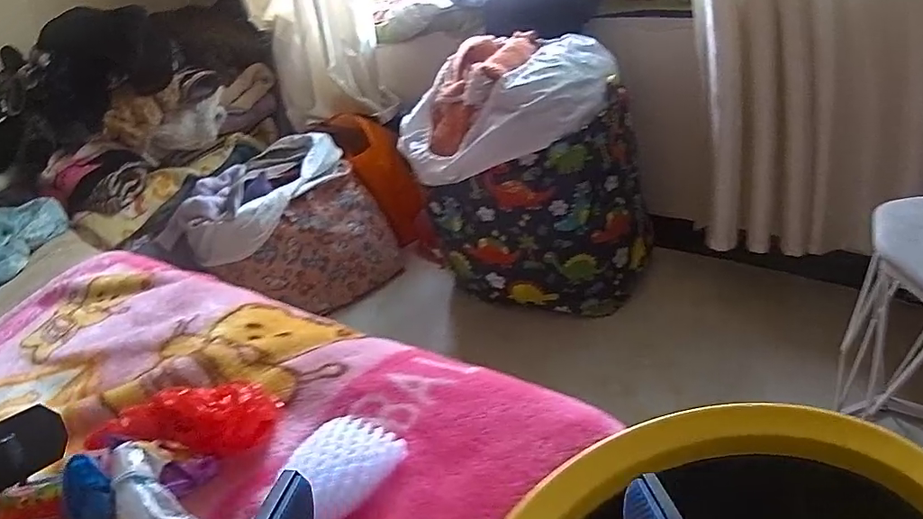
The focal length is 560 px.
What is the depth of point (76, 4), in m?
1.619
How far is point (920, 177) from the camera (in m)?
0.817
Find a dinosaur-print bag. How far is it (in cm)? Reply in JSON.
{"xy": [550, 229], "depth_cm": 113.1}
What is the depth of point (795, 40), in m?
0.839
